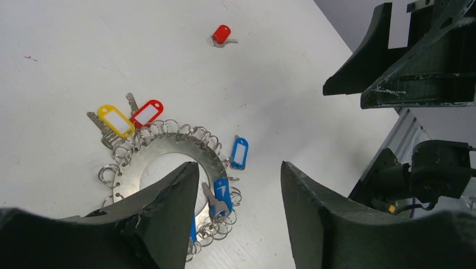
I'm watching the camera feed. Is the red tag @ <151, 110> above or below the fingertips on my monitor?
The red tag @ <151, 110> appears above the fingertips in the shot.
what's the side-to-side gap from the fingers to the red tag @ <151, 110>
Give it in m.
0.115 m left, more or less.
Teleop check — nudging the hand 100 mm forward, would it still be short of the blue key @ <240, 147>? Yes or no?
Yes
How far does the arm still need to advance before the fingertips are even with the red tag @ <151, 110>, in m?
0.144 m from the fingertips.
